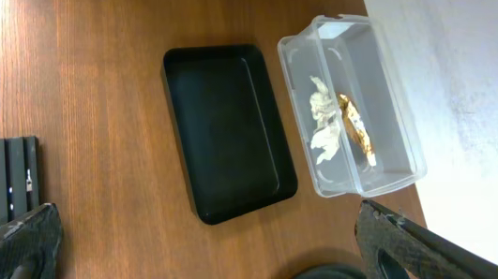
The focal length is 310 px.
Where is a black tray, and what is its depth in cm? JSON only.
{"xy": [226, 115], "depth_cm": 52.1}
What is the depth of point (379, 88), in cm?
62.2
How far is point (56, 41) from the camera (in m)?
0.438
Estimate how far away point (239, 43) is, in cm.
57.2
